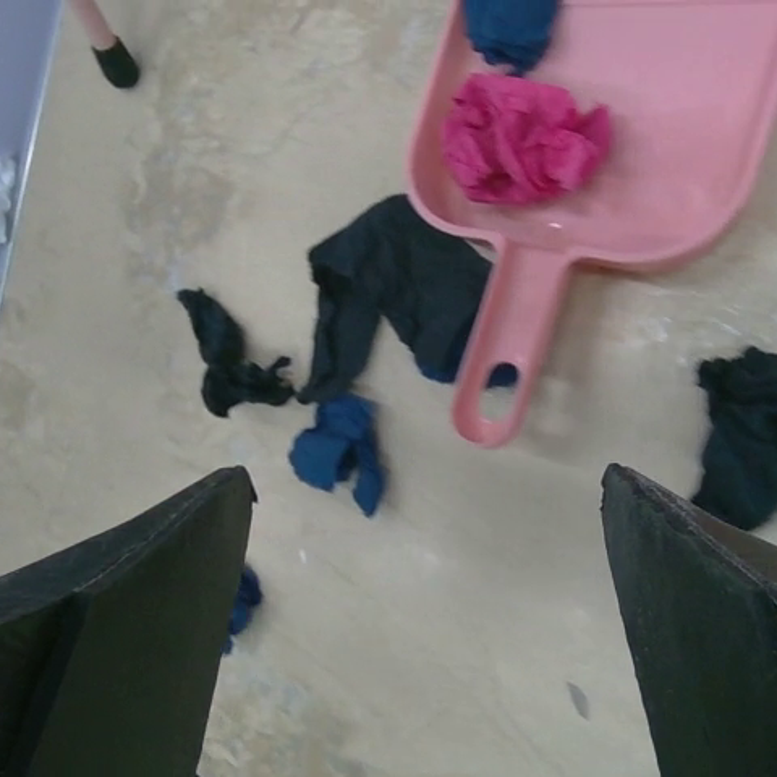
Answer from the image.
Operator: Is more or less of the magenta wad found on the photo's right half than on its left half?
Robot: More.
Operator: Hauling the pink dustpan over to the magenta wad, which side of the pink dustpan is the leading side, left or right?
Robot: Left.
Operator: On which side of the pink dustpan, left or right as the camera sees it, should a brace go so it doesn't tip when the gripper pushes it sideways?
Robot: Right.
